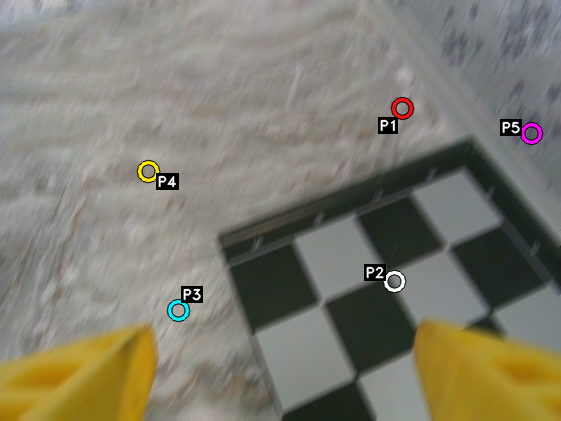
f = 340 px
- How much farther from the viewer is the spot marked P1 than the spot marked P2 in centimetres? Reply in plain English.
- Around 10.8 cm deeper.
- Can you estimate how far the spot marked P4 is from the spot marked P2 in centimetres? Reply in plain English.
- Estimated: 20.1 cm.
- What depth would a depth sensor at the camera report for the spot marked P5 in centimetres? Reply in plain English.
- It's about 31.1 cm away.
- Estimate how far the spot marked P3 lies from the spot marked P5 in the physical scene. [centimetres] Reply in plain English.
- I get 33.8 cm.
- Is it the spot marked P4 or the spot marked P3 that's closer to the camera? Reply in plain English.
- The spot marked P3, by the look of it.
